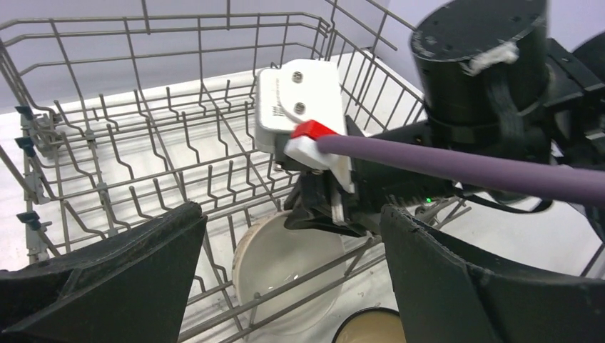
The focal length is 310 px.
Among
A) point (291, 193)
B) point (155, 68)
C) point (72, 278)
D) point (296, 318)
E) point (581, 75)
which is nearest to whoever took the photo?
point (72, 278)

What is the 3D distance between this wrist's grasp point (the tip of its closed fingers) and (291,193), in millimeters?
145

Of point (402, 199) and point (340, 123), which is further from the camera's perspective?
point (402, 199)

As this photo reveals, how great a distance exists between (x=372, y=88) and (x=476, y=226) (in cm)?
40.7

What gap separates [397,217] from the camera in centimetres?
12.5

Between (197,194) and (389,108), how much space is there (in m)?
0.48

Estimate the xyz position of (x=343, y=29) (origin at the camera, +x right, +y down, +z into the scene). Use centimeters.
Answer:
(11.4, -38.8, 81.9)

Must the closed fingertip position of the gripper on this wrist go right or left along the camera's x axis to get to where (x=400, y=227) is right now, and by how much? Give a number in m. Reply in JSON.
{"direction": "right", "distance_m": 0.044}

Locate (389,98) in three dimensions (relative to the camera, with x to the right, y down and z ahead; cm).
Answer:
(21.9, -18.7, 75.5)

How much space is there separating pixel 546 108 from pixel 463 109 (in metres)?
0.04

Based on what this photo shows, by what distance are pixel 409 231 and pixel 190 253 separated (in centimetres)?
8.9

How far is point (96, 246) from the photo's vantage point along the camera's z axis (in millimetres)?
91

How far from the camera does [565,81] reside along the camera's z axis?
153 millimetres

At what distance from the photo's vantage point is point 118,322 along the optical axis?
80mm

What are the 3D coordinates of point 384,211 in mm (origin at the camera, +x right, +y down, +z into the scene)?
(39, 17, 142)

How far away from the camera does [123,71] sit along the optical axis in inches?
21.80

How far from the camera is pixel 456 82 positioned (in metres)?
0.14

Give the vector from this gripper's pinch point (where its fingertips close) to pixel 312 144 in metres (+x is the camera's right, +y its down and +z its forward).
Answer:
(0.010, -0.030, -0.017)

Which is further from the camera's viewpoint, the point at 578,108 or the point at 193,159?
the point at 193,159

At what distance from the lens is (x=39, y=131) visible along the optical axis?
426mm

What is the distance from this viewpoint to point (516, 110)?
150mm

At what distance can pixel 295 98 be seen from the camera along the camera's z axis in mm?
155

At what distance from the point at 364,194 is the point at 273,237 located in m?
0.14

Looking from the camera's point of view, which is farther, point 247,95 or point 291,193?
point 247,95

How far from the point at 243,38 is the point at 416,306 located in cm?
65.8

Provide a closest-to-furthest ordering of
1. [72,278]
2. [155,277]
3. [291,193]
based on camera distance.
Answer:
1. [72,278]
2. [155,277]
3. [291,193]

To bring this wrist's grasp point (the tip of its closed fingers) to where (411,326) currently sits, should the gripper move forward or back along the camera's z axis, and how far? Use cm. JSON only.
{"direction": "back", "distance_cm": 4.2}
